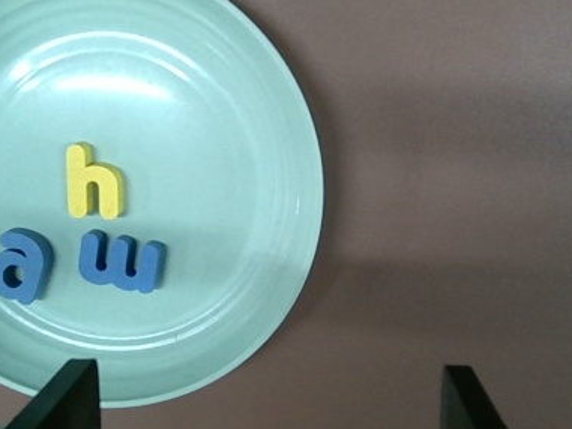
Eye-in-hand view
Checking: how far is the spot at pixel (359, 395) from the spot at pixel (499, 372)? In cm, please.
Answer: ~6.9 centimeters
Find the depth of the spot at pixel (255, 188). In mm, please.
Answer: The spot at pixel (255, 188) sits about 264 millimeters away.
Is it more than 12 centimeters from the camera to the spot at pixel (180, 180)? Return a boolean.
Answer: true
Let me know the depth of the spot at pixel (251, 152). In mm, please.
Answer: It's about 260 millimeters away.
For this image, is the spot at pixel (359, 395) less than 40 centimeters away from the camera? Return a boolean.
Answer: true
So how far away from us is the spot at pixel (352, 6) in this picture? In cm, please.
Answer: Estimated at 25.0 centimeters.
